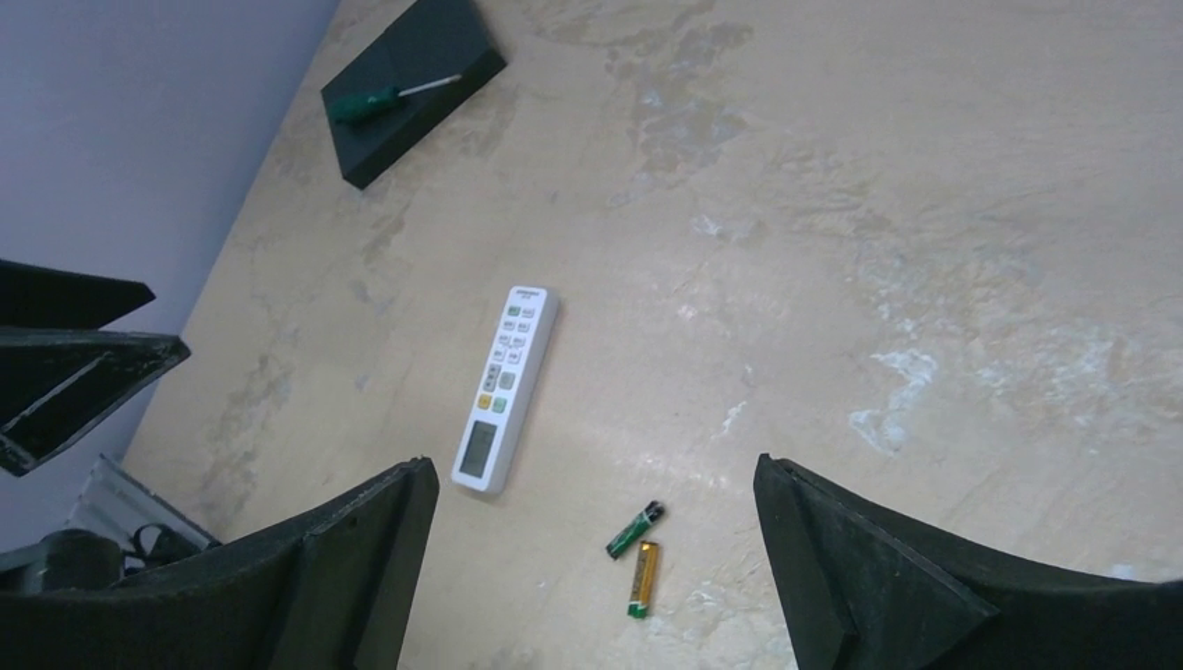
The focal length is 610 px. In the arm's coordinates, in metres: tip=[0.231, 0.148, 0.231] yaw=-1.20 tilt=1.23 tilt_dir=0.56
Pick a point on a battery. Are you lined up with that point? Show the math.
Battery: pixel (646, 557)
Going straight down, the gripper lands at: (794, 517)
Error right in the picture ≈ -0.086 m
Error up in the picture ≈ -0.019 m
Picture right, in the arm's axes = (cos(yaw), sin(yaw)) = (cos(-1.20), sin(-1.20)) = (0.362, -0.932)
Picture up, in the arm's axes = (-sin(yaw), cos(yaw)) = (0.932, 0.362)
Move = error right * picture right + error up * picture up = -0.086 * (0.362, -0.932) + (-0.019) * (0.932, 0.362) = (-0.049, 0.073) m
Target = tip + move = (0.231, 0.148) + (-0.049, 0.073) = (0.182, 0.221) m
Distance to move = sqrt((-0.049)^2 + 0.073^2) = 0.088 m
Lined up (within 0.02 m)? 0.088 >= 0.02, so no
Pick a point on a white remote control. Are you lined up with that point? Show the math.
White remote control: pixel (532, 306)
Going straight down, the gripper lands at: (794, 517)
Error right in the picture ≈ -0.165 m
Error up in the picture ≈ 0.155 m
Picture right, in the arm's axes = (cos(yaw), sin(yaw)) = (cos(-1.20), sin(-1.20)) = (0.362, -0.932)
Picture up, in the arm's axes = (-sin(yaw), cos(yaw)) = (0.932, 0.362)
Move = error right * picture right + error up * picture up = -0.165 * (0.362, -0.932) + 0.155 * (0.932, 0.362) = (0.085, 0.210) m
Target = tip + move = (0.231, 0.148) + (0.085, 0.210) = (0.316, 0.358) m
Distance to move = sqrt(0.085^2 + 0.210^2) = 0.227 m
Lined up (within 0.02 m)? 0.227 >= 0.02, so no
